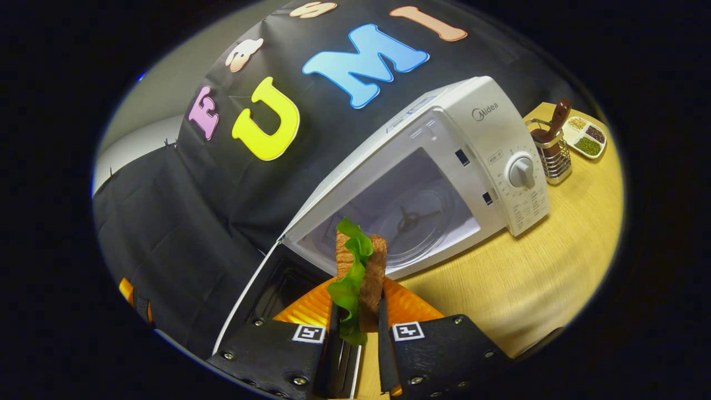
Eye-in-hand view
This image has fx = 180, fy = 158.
Input: Which one is closer up, the point at (365, 128) or the point at (282, 242)? Return JSON.
Output: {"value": "point at (282, 242)"}
Input: depth from camera for the point at (397, 321)
(Unit: cm) Return JSON.
Output: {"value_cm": 7}
Input: Is the point at (256, 303) out past 6.8 cm from the camera? Return JSON.
Output: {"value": true}
Input: Work out how far the point at (293, 124) is from the camera's viewpoint. (Unit: cm) Return JSON.
Output: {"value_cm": 52}
Input: Please tell me the depth of the point at (276, 296) as seen from the camera. (Unit: cm) Return JSON.
Output: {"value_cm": 18}
Input: Could you check if the point at (430, 290) is closer to the camera than 50 cm? Return JSON.
Output: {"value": true}
